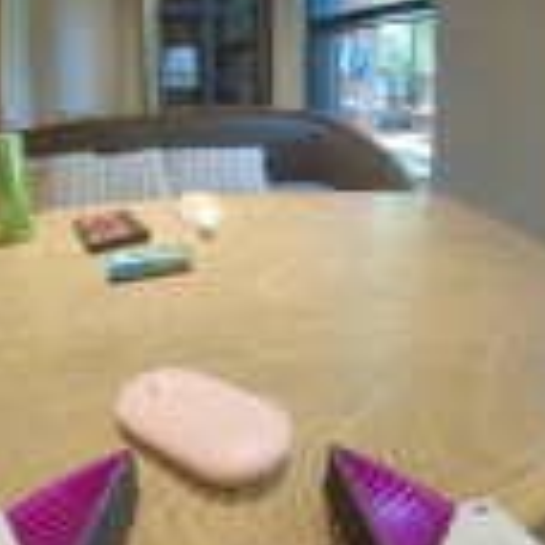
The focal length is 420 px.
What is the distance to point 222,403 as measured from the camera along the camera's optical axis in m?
0.211

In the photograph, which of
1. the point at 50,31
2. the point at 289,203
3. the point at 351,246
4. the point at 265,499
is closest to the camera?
the point at 265,499

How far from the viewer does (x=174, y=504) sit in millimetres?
172

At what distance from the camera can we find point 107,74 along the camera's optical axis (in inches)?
98.93

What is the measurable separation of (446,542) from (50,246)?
1.726 ft

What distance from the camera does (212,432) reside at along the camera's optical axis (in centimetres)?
19.2

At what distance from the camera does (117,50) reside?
247.4cm

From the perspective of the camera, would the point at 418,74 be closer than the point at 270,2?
Yes

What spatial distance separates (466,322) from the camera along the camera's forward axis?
1.117 ft

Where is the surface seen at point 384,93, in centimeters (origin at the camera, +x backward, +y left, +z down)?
(-187.2, -57.0, -87.7)

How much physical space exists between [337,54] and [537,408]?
236.4 centimetres

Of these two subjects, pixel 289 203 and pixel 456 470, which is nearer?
pixel 456 470

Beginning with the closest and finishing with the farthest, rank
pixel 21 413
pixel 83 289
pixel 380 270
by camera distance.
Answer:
1. pixel 21 413
2. pixel 83 289
3. pixel 380 270

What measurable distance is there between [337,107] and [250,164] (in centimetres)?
115.7

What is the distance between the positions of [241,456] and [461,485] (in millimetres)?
120

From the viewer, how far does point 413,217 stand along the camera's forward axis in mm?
620

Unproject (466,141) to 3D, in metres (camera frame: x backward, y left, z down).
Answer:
(-1.217, -0.643, -0.431)

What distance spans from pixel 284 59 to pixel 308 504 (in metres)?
2.639

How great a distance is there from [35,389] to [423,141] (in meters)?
1.820

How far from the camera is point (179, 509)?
0.559 feet

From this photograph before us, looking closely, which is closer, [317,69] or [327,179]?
[327,179]

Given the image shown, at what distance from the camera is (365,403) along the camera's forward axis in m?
0.245

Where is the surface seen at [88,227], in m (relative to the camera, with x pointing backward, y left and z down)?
(-0.500, 0.234, -0.061)
